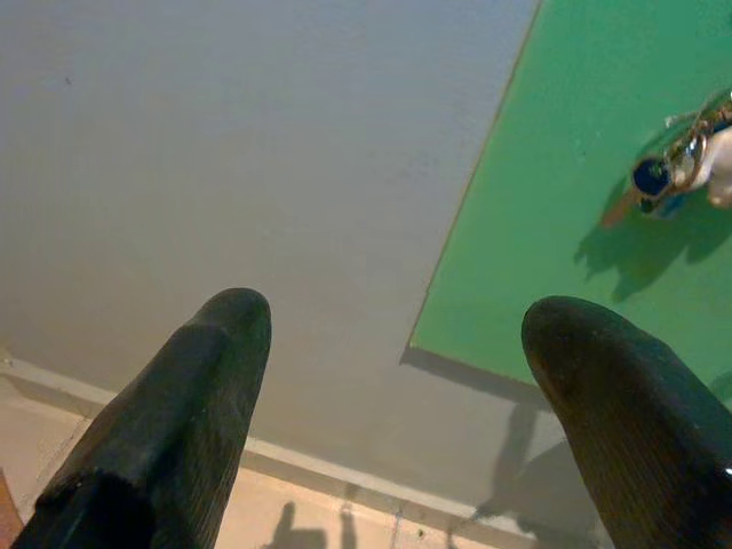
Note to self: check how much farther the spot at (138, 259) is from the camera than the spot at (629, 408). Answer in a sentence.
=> The spot at (138, 259) sits 38.6 centimeters further back.
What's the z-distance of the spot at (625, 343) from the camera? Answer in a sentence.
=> That's 7.4 centimeters.
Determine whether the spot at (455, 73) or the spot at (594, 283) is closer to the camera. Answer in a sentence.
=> The spot at (455, 73) sits closer.
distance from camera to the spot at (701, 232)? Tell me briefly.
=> Somewhere near 27.2 centimeters.
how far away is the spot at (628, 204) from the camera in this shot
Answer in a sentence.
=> That's 27.1 centimeters.
